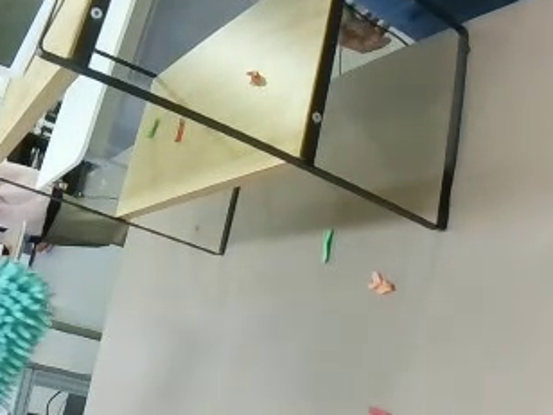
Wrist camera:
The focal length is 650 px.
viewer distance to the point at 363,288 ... 615 millimetres
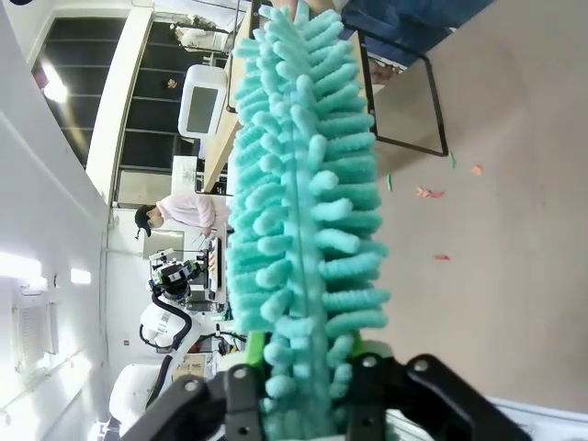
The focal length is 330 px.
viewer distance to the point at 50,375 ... 2589 millimetres
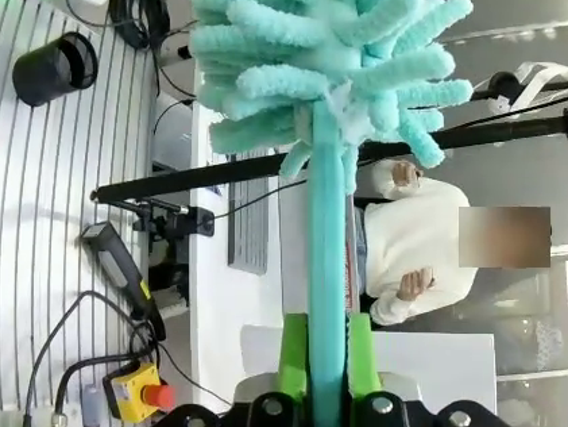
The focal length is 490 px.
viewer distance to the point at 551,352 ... 2095 millimetres
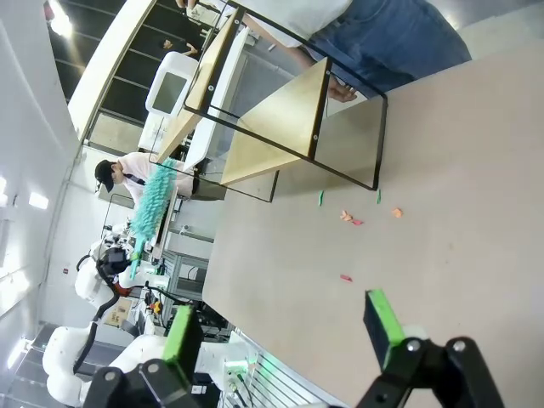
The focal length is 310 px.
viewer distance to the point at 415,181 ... 460 millimetres
